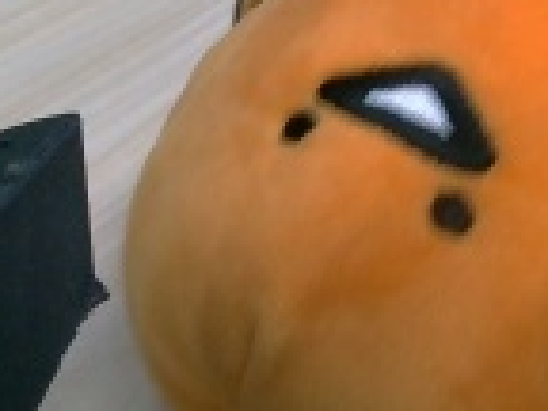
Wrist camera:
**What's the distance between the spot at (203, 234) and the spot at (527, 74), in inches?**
2.1 inches

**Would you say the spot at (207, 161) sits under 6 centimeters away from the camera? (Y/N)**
N

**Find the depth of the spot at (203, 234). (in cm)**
12.2 centimeters

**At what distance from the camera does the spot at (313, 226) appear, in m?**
0.114 meters

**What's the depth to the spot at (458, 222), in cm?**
11.3 centimeters

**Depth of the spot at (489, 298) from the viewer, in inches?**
4.4 inches

